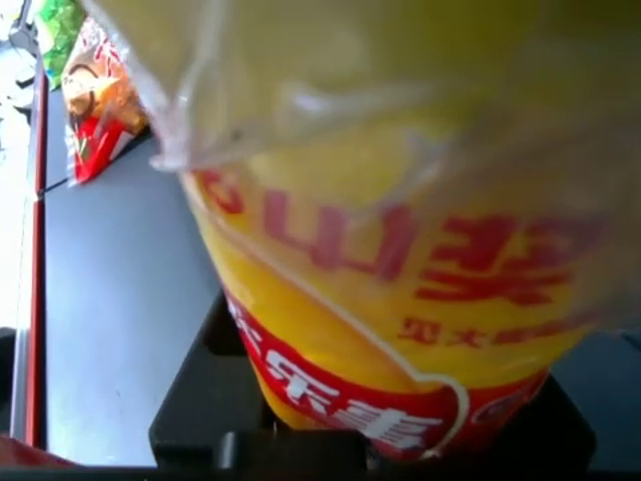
how much further is the point at (2, 380) than the point at (80, 199) from the cam
Measure in centimetres.
6.3
the depth at the point at (104, 122), in centimetres?
40.9
How far back from the lens is the point at (156, 317), in centimetres?
28.8
Estimate the distance that separates the point at (104, 122) and the point at (578, 381). Measure in centimetres.
42.5
